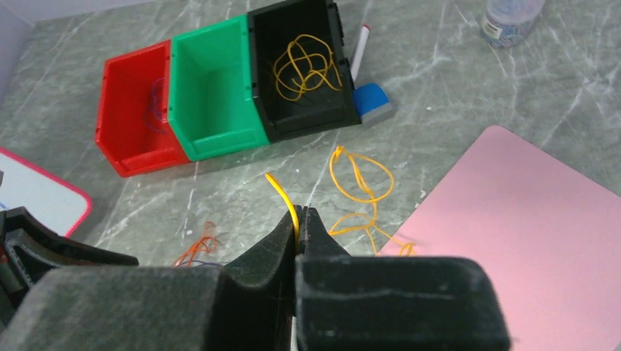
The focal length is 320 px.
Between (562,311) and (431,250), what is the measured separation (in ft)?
0.437

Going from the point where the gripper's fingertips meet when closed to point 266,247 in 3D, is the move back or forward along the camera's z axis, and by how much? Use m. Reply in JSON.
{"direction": "back", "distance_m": 0.057}

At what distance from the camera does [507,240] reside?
34.4cm

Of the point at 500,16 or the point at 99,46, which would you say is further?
the point at 99,46

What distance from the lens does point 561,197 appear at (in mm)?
343

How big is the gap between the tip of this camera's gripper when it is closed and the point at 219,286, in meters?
0.116

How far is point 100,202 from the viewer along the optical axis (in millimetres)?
509

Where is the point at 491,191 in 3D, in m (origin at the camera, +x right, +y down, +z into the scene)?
(0.202, 0.021, 0.363)

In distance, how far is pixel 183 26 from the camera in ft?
1.915

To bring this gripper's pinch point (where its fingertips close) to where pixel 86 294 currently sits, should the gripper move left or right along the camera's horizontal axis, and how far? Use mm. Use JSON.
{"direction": "left", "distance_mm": 17}

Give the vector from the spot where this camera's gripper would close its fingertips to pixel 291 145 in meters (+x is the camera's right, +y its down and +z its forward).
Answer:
(-0.030, -0.058, 0.301)

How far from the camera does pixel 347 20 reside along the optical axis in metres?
0.491

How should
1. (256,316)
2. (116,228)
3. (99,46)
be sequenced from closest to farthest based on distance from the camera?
(256,316)
(116,228)
(99,46)

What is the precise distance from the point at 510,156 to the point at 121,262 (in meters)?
0.453

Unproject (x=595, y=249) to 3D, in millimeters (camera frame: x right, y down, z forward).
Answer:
(286, 78, 322)

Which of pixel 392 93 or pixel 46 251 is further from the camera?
pixel 392 93

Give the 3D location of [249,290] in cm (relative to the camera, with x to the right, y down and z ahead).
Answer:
(-0.9, 1.6, 4.3)

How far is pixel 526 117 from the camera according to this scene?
1.247 feet

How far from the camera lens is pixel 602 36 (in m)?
0.386

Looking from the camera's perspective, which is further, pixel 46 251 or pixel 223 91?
pixel 223 91

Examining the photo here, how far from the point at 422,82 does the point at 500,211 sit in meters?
0.193

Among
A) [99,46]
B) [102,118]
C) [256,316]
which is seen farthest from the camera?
[99,46]

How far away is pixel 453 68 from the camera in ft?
1.387

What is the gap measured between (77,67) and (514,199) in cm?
78.8

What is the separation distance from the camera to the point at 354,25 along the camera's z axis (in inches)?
19.11

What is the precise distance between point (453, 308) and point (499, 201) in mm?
381

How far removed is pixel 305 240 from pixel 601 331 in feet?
1.210
